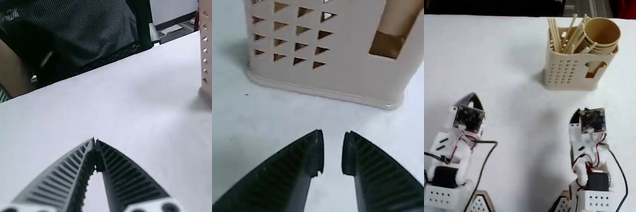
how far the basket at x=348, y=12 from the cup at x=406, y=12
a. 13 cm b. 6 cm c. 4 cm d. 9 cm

c.

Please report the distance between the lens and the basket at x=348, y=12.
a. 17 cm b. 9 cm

a.

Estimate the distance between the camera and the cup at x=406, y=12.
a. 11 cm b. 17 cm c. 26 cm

b.

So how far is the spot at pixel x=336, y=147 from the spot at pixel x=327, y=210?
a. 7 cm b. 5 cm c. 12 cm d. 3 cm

b.

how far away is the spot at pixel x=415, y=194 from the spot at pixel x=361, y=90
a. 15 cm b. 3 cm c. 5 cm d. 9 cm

a.

